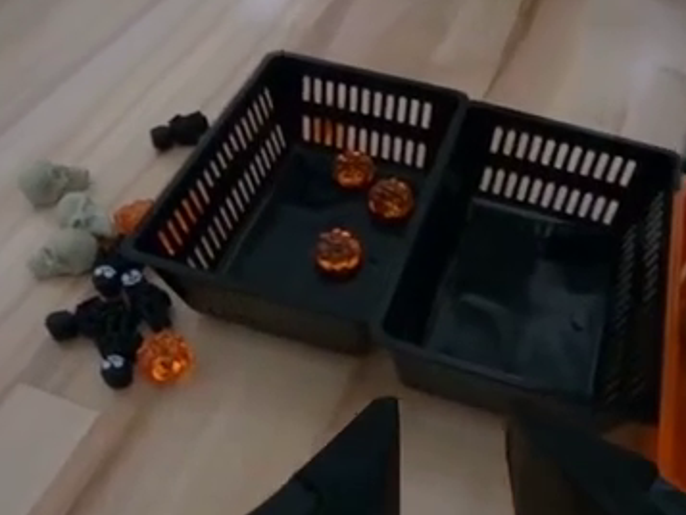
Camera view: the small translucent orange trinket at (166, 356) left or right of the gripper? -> left
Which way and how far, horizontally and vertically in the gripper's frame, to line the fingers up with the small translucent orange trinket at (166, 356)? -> 12 cm to the left and 5 cm down
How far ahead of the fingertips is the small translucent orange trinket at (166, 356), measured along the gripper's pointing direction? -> 16 cm
